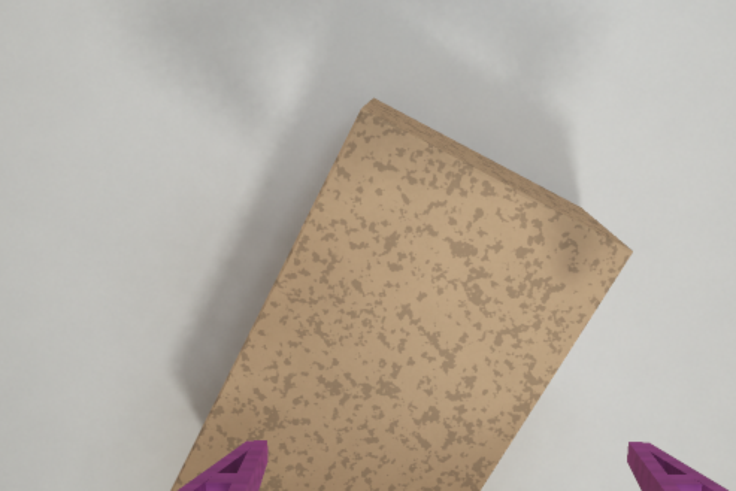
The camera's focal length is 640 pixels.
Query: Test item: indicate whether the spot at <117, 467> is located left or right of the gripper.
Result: The answer is left.
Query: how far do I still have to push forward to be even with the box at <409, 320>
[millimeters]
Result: Estimated 48 mm.
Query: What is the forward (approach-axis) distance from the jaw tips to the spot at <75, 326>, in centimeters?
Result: 10.9 cm or so.
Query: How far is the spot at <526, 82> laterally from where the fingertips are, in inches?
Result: Estimate: 1.3 in to the right.
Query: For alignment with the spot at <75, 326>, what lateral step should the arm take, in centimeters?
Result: It comes to 14.2 cm to the left.
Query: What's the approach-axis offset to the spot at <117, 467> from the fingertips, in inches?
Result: The spot at <117, 467> is 4.3 in ahead.
